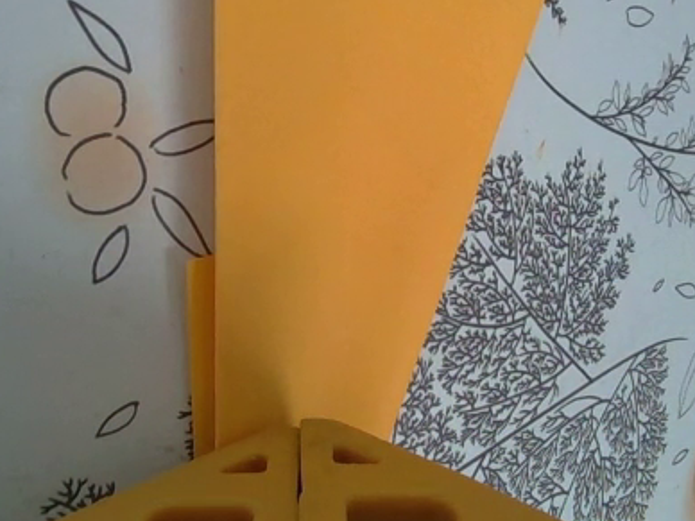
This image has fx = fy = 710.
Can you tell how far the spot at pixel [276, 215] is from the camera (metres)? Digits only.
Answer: 0.089
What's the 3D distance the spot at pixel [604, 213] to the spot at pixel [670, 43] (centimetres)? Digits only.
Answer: 3.7
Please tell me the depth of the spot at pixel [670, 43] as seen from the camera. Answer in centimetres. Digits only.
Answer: 13.9
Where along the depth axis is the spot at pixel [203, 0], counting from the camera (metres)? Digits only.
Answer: 0.079
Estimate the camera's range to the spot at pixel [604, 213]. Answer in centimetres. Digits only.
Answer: 13.4
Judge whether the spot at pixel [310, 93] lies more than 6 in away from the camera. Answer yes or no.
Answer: No.
